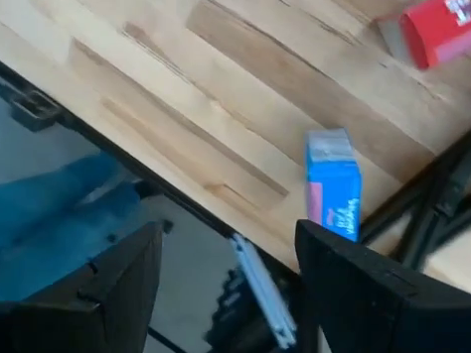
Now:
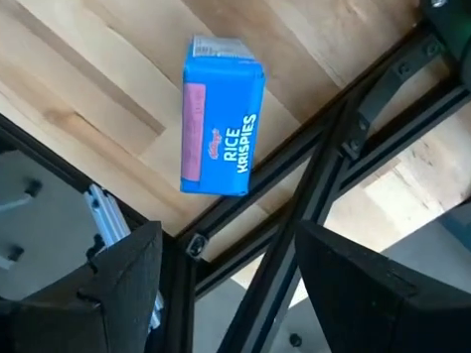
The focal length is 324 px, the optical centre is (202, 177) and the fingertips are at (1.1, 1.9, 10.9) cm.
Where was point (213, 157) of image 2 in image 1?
[329, 224]
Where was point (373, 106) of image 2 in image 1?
[465, 172]
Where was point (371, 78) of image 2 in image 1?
[461, 148]
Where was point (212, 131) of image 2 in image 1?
[328, 209]
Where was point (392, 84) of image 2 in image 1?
out of view
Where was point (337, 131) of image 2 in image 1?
[432, 194]
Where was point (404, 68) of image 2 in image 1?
out of view
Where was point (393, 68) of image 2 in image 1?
out of view
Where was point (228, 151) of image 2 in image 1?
[339, 221]
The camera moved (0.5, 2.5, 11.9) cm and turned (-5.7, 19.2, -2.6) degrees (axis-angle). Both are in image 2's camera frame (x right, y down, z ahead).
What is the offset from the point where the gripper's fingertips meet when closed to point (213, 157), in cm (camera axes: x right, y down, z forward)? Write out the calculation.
In image 1: (329, 224)
Lens distortion: small
Corrected for the turn = (329, 224) rotated by (5.7, -19.2, 2.6) degrees = (212, 192)
Parallax in y = 192 - 157 = 35 px
Pixels from centre = 192 - 177 = 15 px
Depth = (focal length × move down - pixels from centre × move ahead) / parallax = (324 × 2.5 - 15 × 11.9) / 35 = (810 - 178.5) / 35 = 631.5 / 35 = 18.0 cm
Right of the camera = (x - centre x) × depth / focal length = (213 - 202) × 18.0 / 324 = 0.6 cm
Down from the camera = (y - centre y) × depth / focal length = (157 - 177) × 18.0 / 324 = -1.1 cm
Offset = (right, down, depth) - fingertips = (0.6, -1.1, 18.0) - (1.1, 1.9, 10.9) = (-0.5, -3.0, 7.1) cm
Between the fingers? no
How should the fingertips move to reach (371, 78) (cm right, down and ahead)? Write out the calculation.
In image 1: (461, 148)
Lens distortion: small
Corrected for the turn = (461, 148) rotated by (5.7, -19.2, 2.6) degrees = (320, 130)
Parallax in y = 130 - 78 = 52 px
Pixels from centre = 130 - 177 = -47 px
Depth = (focal length × move down - pixels from centre × move ahead) / parallax = (324 × 2.5 - (-47) × 11.9) / 52 = (810 - (-559.3)) / 52 = 1369.3 / 52 = 26.3 cm
Right of the camera ≈ 13.8 cm
Down from the camera ≈ -8.2 cm
Offset = (right, down, depth) - fingertips = (13.8, -8.2, 26.3) - (1.1, 1.9, 10.9) = (12.7, -10.1, 15.4) cm
Between the fingers? no
